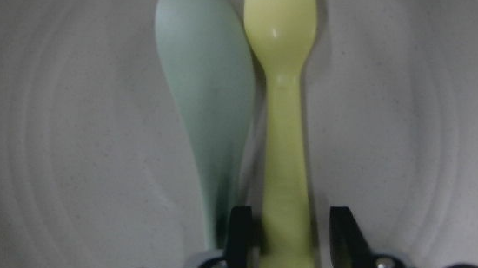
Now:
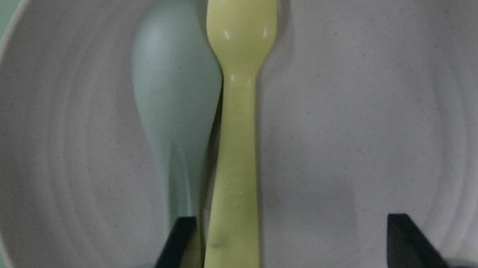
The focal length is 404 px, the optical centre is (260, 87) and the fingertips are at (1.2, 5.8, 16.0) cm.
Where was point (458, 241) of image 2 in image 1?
[427, 245]
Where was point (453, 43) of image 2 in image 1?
[433, 45]
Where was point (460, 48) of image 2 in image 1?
[440, 50]
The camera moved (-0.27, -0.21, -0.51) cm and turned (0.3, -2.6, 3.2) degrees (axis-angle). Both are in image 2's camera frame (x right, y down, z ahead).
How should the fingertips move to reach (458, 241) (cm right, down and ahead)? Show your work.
Match in image 1: (427, 245)
Lens distortion: small
Corrected for the turn = (427, 245) rotated by (-0.3, 2.6, -3.2) degrees = (458, 240)
Parallax in y = 240 - 241 = -1 px, too small to triangulate
Depth ≈ 15.9 cm
Right of the camera = (x - centre x) * depth / focal length = (458 - 260) * 15.9 / 404 = 7.8 cm
Down from the camera = (y - centre y) * depth / focal length = (241 - 87) * 15.9 / 404 = 6.1 cm
Offset = (right, down, depth) - fingertips = (7.8, 6.1, 15.9) - (1.2, 5.8, 16.0) = (6.6, 0.3, -0.1) cm
Between the fingers? no
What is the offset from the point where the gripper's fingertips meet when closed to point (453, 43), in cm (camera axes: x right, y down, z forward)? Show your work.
Match in image 1: (433, 45)
Lens distortion: small
Corrected for the turn = (433, 45) rotated by (-0.3, 2.6, -3.2) degrees = (452, 36)
Parallax in y = 36 - 43 = -7 px, too small to triangulate
Depth ≈ 15.4 cm
Right of the camera = (x - centre x) * depth / focal length = (453 - 260) * 15.4 / 404 = 7.4 cm
Down from the camera = (y - centre y) * depth / focal length = (43 - 87) * 15.4 / 404 = -1.7 cm
Offset = (right, down, depth) - fingertips = (7.4, -1.7, 15.4) - (1.2, 5.8, 16.0) = (6.2, -7.5, -0.6) cm
Between the fingers? no
